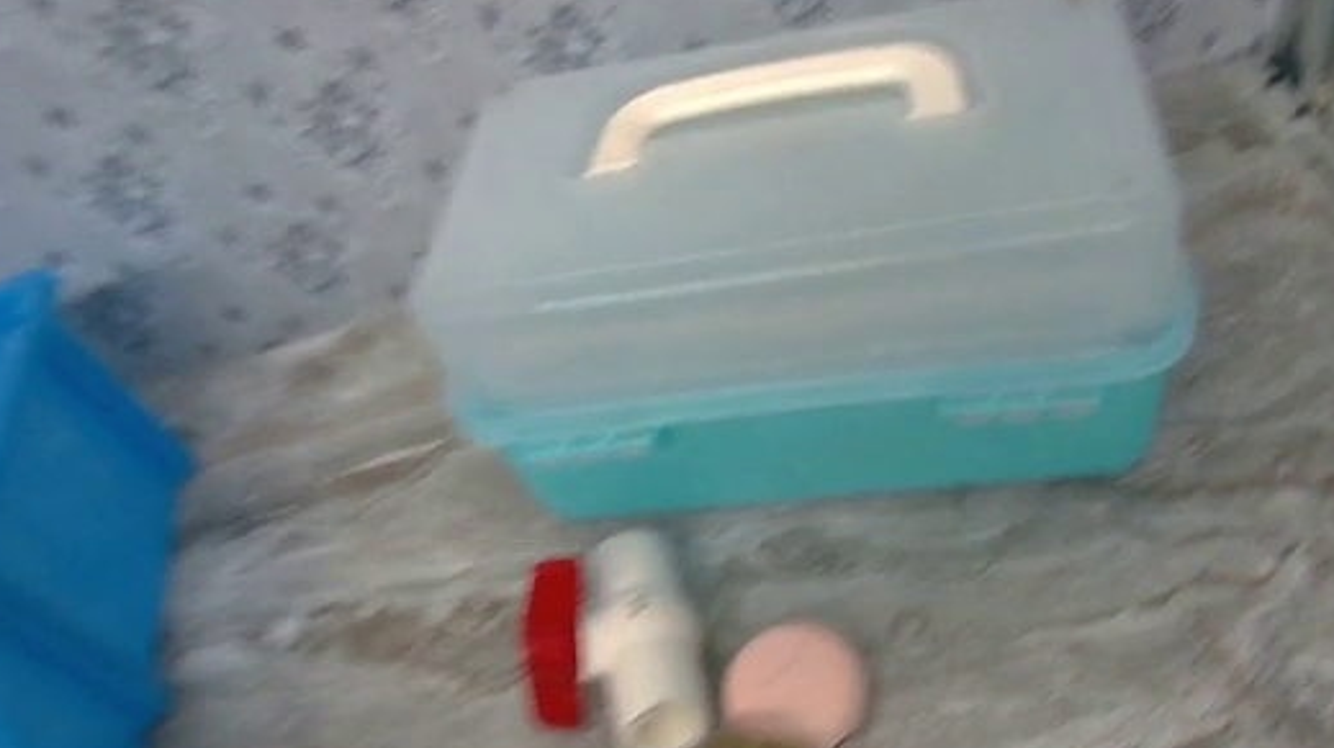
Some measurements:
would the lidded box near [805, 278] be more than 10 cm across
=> Yep.
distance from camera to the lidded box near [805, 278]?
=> Roughly 31.2 cm.
